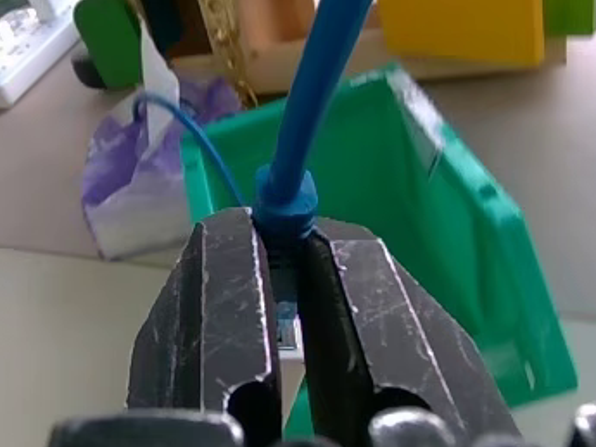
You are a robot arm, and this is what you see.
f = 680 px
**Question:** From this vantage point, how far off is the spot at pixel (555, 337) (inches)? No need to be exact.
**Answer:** roughly 10 inches

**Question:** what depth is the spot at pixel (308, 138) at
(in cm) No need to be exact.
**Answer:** roughly 9 centimeters

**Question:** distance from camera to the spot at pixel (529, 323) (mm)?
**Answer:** roughly 245 millimeters

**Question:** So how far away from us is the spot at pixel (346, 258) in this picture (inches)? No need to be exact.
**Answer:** roughly 3 inches

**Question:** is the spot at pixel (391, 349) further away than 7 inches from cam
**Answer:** no

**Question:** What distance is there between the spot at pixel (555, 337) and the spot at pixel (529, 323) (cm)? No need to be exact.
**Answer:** roughly 1 centimeter

